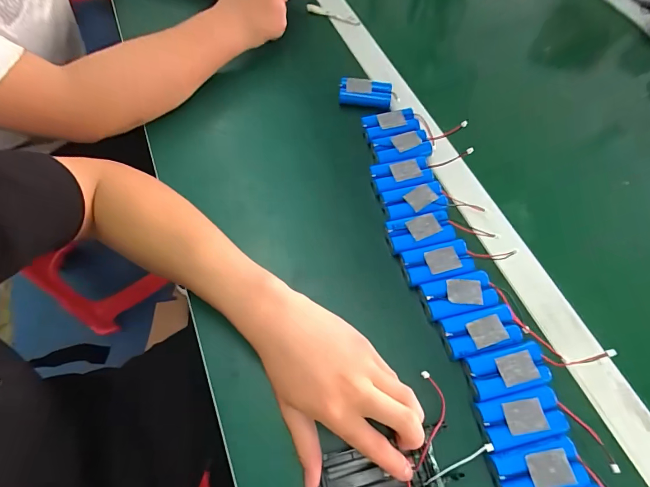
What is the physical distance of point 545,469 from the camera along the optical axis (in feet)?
0.868

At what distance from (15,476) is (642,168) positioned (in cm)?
88.7

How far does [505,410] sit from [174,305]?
91.9cm

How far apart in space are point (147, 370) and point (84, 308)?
0.701m

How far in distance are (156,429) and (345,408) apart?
0.309 meters

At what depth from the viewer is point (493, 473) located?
0.271 m

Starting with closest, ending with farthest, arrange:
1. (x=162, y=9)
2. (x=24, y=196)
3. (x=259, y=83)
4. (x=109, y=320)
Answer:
(x=24, y=196) → (x=259, y=83) → (x=162, y=9) → (x=109, y=320)

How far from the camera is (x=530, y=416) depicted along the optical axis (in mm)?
280

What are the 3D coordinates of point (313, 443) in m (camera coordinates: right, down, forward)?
(-0.009, 0.154, 0.272)

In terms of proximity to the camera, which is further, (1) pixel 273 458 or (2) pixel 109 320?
(2) pixel 109 320

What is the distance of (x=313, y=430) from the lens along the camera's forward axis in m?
0.274

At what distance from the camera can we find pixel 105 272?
1.070 meters

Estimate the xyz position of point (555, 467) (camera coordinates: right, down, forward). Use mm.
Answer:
(174, 169, 264)

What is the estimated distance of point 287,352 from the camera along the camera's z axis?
26.5 centimetres

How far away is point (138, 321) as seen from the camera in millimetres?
1015

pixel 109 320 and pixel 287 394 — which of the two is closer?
pixel 287 394

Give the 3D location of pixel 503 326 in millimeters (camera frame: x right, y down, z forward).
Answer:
(158, 73, 311)

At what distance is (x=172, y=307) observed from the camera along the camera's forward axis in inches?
39.52

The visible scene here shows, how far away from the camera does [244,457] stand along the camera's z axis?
29.5 centimetres

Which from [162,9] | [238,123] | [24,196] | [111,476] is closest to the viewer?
[24,196]

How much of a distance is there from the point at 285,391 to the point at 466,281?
0.193 m

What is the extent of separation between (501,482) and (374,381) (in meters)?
0.127
